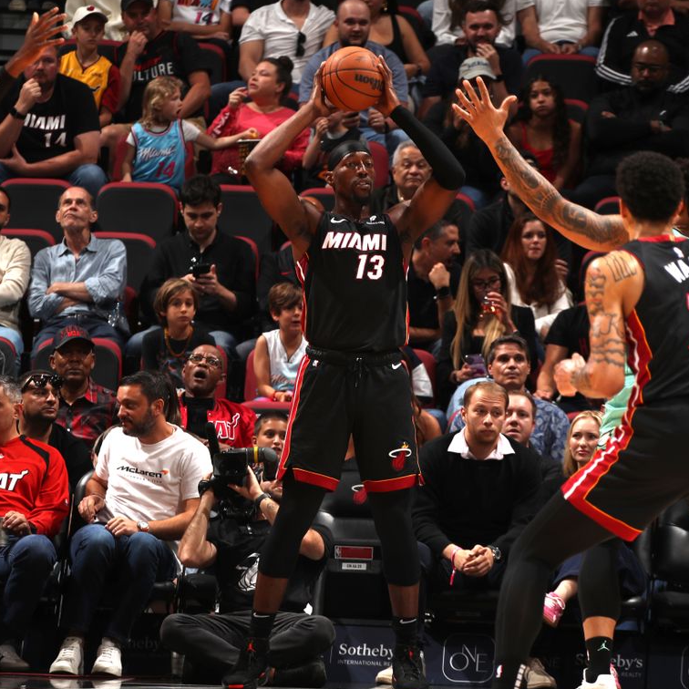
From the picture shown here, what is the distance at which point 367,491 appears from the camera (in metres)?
10.2

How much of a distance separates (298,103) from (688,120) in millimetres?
3323

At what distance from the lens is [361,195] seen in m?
10.8

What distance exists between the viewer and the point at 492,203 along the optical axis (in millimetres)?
18922

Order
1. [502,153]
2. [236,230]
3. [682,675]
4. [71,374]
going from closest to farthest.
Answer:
1. [502,153]
2. [682,675]
3. [71,374]
4. [236,230]

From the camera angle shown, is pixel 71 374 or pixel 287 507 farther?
pixel 71 374

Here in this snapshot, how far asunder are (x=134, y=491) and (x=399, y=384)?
12.6 ft

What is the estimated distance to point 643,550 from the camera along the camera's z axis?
13.5m

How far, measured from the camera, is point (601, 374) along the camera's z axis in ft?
25.0

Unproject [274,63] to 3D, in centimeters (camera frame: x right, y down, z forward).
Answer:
(-56, -226, 2016)

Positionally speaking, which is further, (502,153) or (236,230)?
(236,230)

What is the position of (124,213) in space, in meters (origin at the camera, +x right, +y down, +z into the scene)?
(-1.69, -1.01, 19.28)

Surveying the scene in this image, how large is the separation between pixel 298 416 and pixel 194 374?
5.02 meters

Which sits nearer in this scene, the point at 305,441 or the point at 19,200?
the point at 305,441

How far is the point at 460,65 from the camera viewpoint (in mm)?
20985

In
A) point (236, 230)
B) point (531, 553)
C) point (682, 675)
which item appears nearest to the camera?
point (531, 553)

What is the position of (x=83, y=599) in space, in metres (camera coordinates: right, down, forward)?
(-1.33, 1.30, 12.80)

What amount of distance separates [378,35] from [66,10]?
10.8 feet

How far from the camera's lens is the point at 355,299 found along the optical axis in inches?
404

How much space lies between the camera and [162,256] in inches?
698

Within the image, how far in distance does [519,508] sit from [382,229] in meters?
3.45

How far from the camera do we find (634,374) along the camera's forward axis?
8.19m

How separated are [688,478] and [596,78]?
1441 cm
